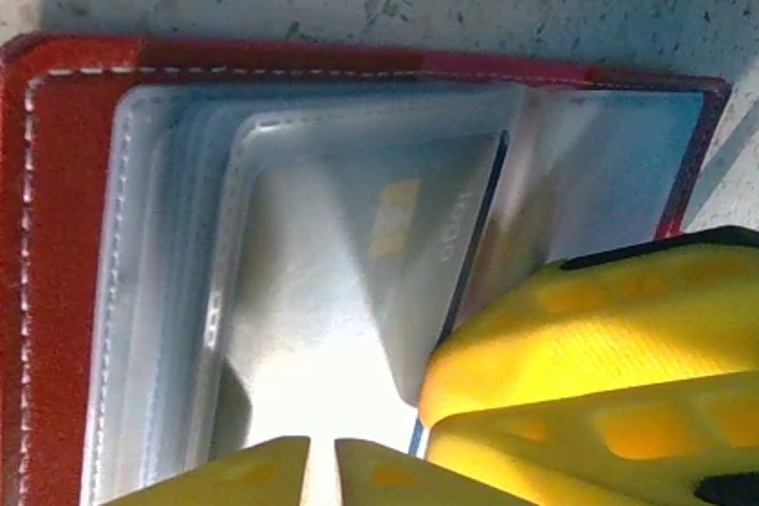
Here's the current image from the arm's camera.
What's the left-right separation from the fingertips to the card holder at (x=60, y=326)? Left 2.9 centimetres
